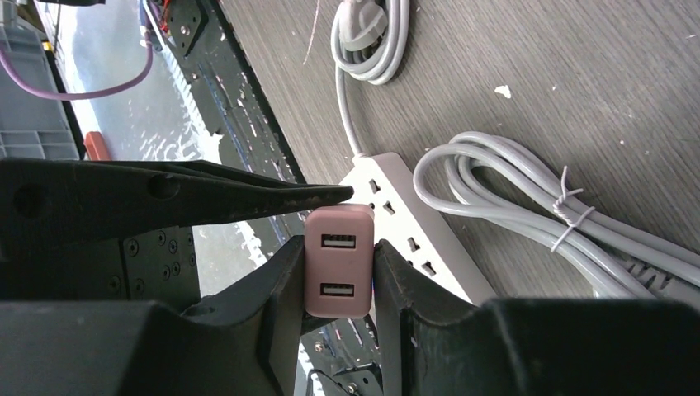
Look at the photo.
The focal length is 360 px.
Q: In the camera image, which side of the white power strip at (417, 226), left or right, is the one farther from the gripper?
Options: right | left
A: right
Q: From the wrist camera's view, which side of the white power strip at (417, 226) faces away from the gripper: left or right?
Options: right | left
A: right
